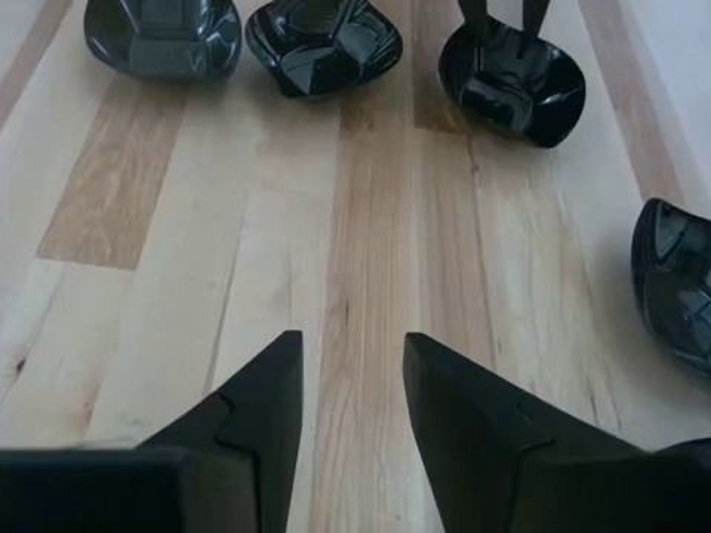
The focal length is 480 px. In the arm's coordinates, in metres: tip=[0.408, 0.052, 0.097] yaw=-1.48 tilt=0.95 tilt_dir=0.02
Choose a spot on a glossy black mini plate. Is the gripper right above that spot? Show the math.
Glossy black mini plate: at (517, 88)
Spot straight below the gripper: (310, 452)
Error right in the picture ≈ 0.116 m
Error up in the picture ≈ 0.198 m
Picture right, in the arm's axes = (cos(yaw), sin(yaw)) = (cos(-1.48), sin(-1.48)) = (0.091, -0.996)
Picture up, in the arm's axes = (-sin(yaw), cos(yaw)) = (0.996, 0.091)
Move = error right × picture right + error up × picture up = 0.116 × (0.091, -0.996) + 0.198 × (0.996, 0.091) = (0.208, -0.098) m
Goal = tip + move = (0.408, 0.052) + (0.208, -0.098) = (0.616, -0.046) m
Length of the move = √(0.208² + (-0.098)²) = 0.230 m
Lined up (within 0.02 m)? 0.230 ≥ 0.02, so no
